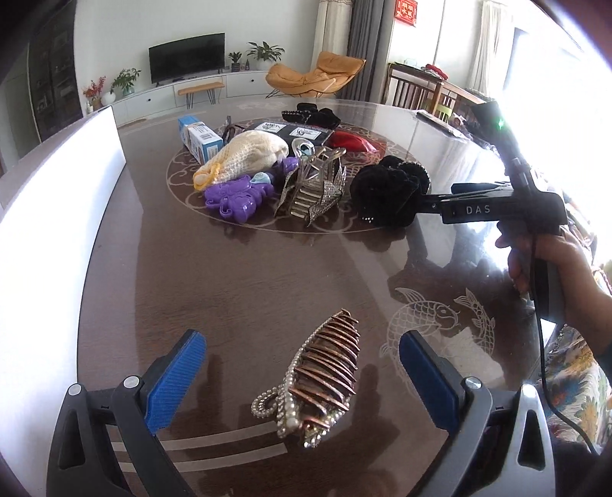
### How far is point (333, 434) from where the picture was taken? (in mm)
Approx. 101 mm.

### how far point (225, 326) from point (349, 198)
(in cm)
Approx. 16.8 cm.

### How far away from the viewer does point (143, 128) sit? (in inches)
Approx. 14.8 in.

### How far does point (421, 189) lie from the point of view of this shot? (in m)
Approx. 0.211 m.

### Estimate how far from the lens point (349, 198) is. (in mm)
Approx. 227 mm.

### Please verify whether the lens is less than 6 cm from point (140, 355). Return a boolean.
False

